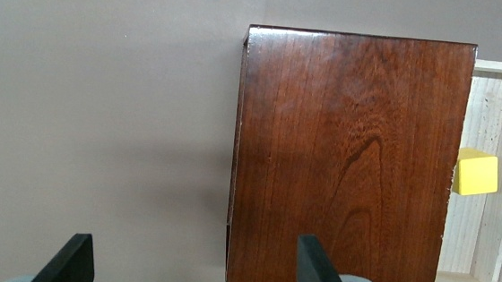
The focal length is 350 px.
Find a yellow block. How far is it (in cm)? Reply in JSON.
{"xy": [477, 166], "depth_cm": 44.4}
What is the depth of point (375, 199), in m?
0.41
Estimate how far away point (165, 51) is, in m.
0.60
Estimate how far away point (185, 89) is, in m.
0.61
